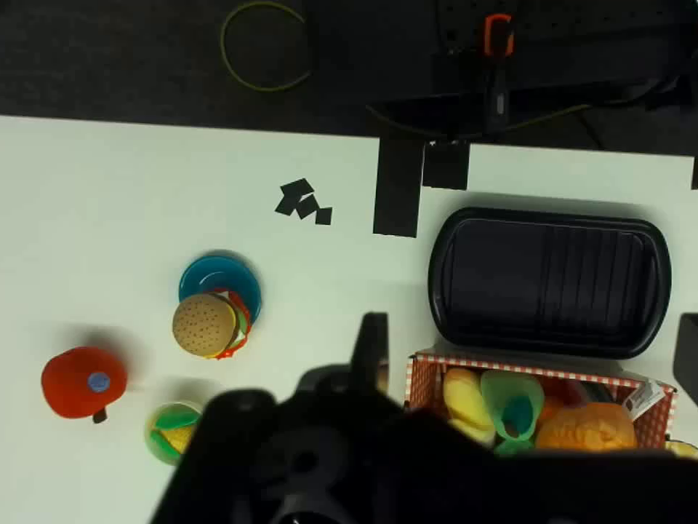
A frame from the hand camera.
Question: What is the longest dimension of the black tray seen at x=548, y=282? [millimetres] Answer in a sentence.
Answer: Taking its longest dimension, the black tray seen at x=548, y=282 measures about 259 millimetres.

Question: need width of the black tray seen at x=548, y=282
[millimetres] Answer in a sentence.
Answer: The span of the black tray seen at x=548, y=282 from edge to edge is 156 millimetres.

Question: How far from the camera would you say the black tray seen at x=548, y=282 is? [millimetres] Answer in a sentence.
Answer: Looking through the camera, the black tray seen at x=548, y=282 is about 603 millimetres away.

